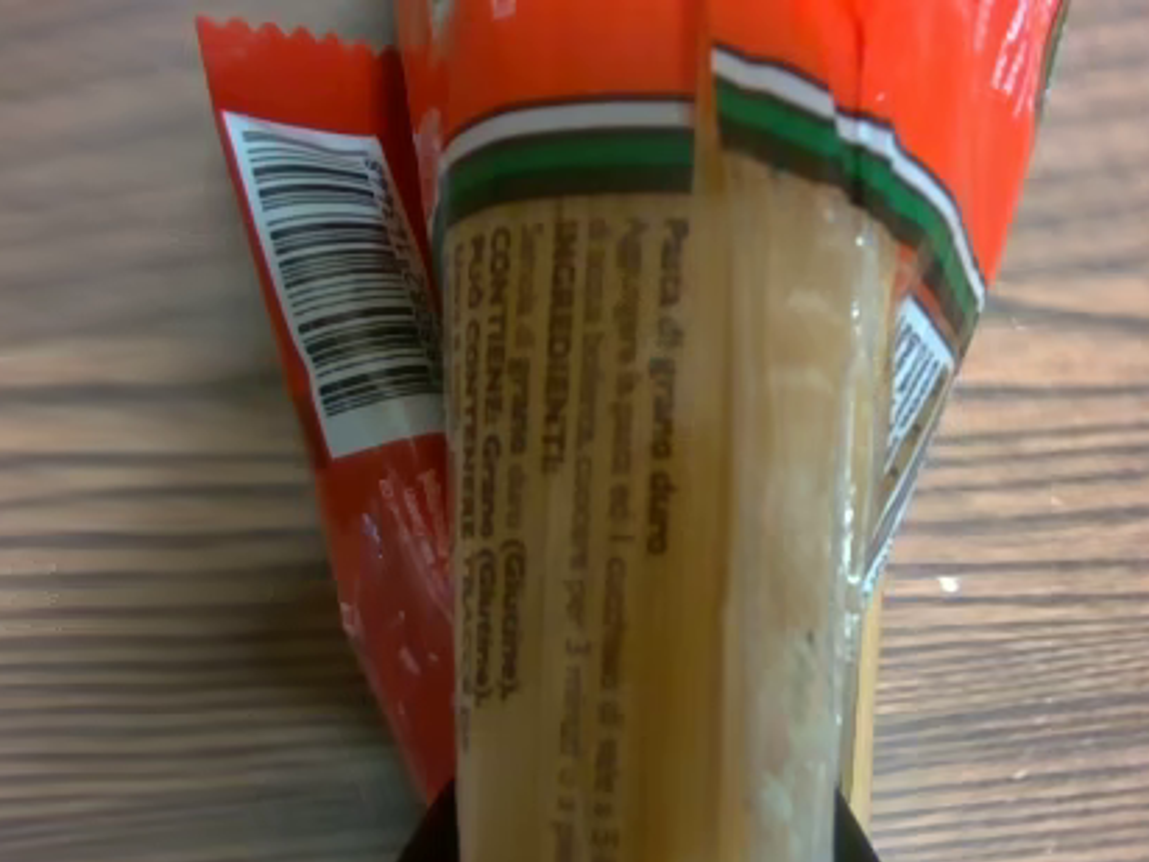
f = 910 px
How far off is the barcode at (322,199) from whoever took this picture?
Options: 56 mm | 228 mm | 113 mm | 28 mm
Answer: 113 mm
How far off is the red packet from whoever took this picture?
Options: 66 mm | 113 mm | 38 mm | 22 mm
Answer: 113 mm
Can u tell how long the barcode at (322,199) is
Options: 41 mm | 21 mm
Answer: 41 mm
I'd like to know the width of the barcode at (322,199).
Options: 86 mm | 19 mm | 40 mm | 185 mm
Answer: 19 mm
